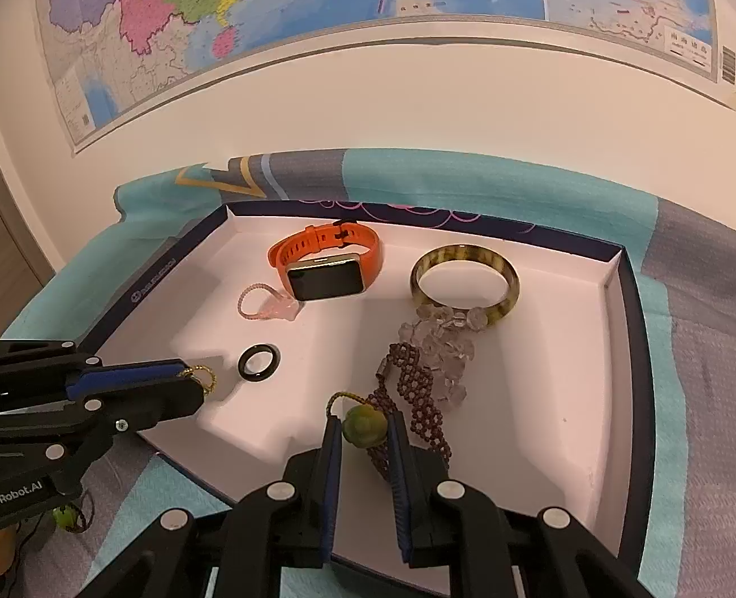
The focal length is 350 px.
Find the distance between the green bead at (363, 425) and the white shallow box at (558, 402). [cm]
8.8 centimeters
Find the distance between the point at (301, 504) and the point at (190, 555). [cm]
3.1 centimeters
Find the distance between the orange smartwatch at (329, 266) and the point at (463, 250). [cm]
8.3 centimeters
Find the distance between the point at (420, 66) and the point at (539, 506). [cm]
28.0 centimeters
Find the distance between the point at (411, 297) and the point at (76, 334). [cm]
29.0 centimeters
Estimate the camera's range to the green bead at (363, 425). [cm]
11.9 centimeters
